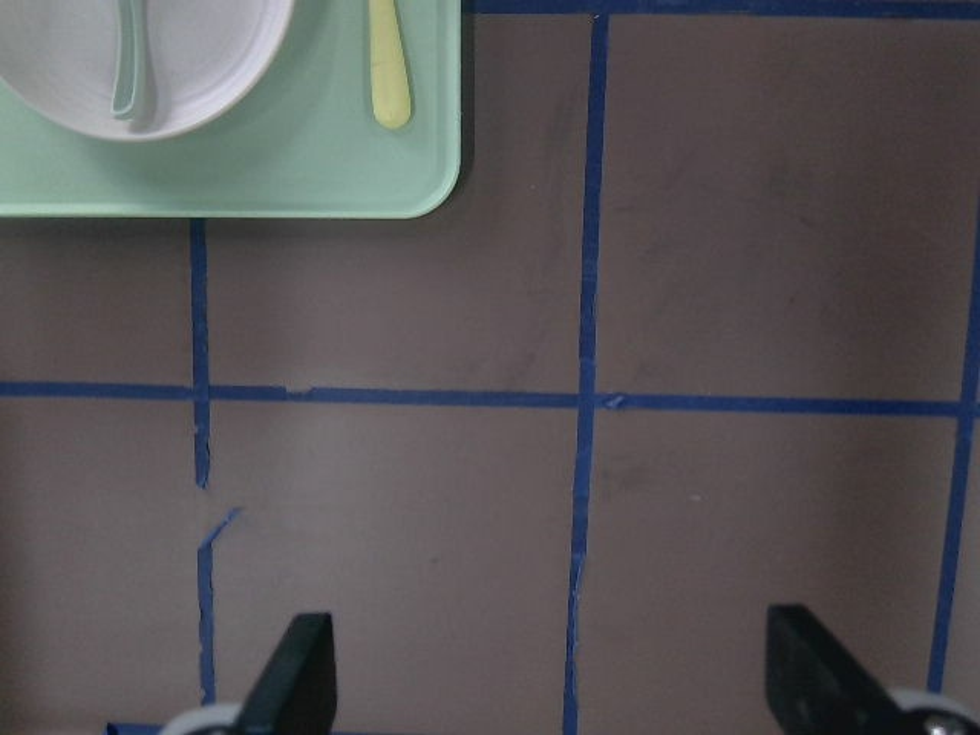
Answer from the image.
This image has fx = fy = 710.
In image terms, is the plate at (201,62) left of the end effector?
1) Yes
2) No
1

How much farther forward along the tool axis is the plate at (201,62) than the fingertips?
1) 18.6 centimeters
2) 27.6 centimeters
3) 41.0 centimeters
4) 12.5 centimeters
2

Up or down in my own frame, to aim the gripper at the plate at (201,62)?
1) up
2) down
1

